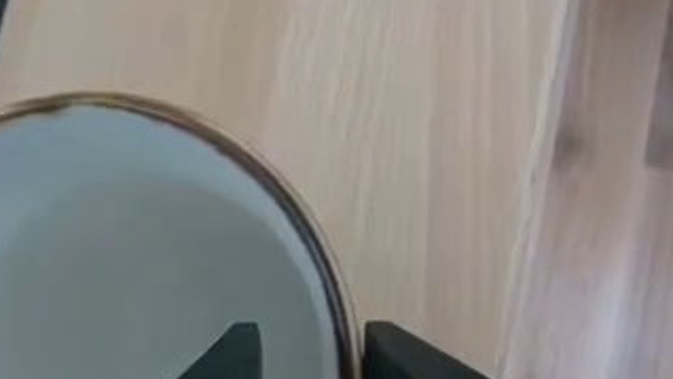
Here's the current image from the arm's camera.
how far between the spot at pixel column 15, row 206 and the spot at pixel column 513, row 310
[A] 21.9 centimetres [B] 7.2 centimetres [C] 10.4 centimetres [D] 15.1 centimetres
[D]
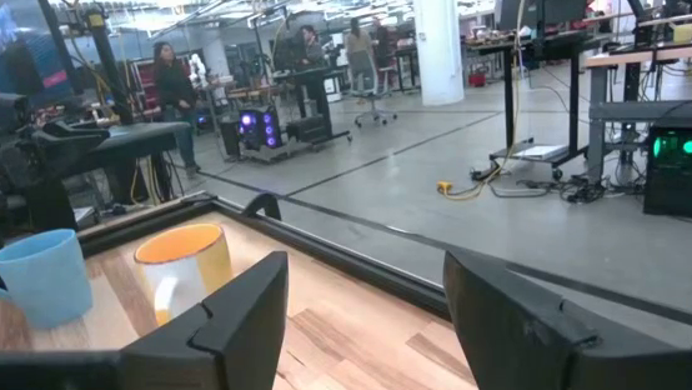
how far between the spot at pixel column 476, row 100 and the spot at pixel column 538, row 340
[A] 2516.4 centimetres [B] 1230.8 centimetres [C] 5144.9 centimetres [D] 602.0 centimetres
[D]
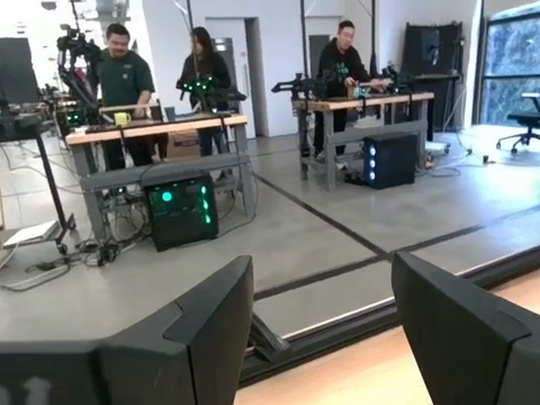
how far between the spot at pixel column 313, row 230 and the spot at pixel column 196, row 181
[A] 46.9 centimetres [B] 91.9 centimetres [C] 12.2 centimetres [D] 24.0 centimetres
[B]
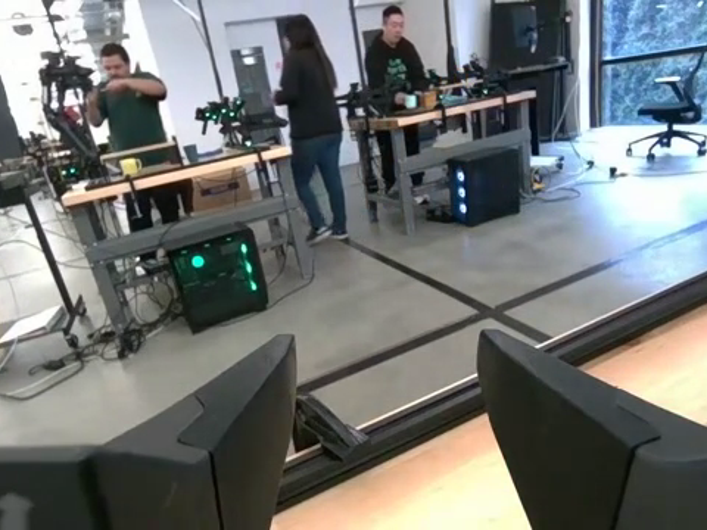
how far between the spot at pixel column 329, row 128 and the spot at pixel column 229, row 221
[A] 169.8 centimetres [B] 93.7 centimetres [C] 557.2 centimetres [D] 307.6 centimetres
[B]
